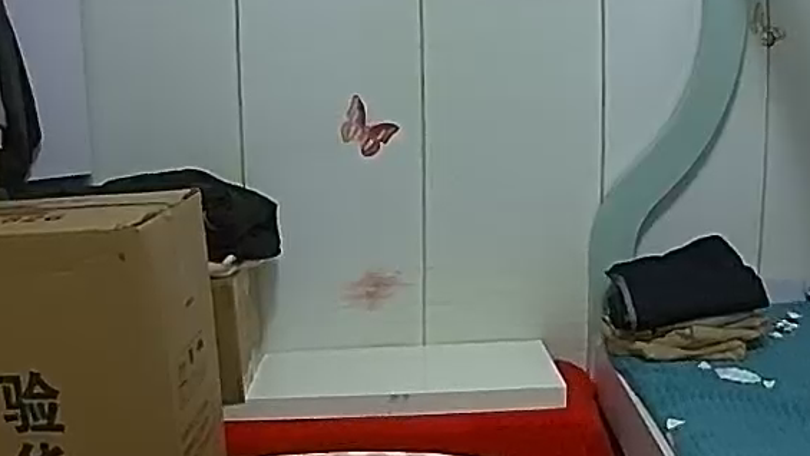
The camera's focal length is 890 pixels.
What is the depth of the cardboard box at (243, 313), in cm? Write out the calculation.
True span ~ 27.5 cm
Endpoints: (243, 263), (243, 399)
Apparent span = 399 - 263 = 136 px
Distance = focal length * true span / apparent span = 890 * 27.5 / 136 = 180.0 cm
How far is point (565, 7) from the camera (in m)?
1.80
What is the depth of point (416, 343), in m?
2.00
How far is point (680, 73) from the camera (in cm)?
181.2
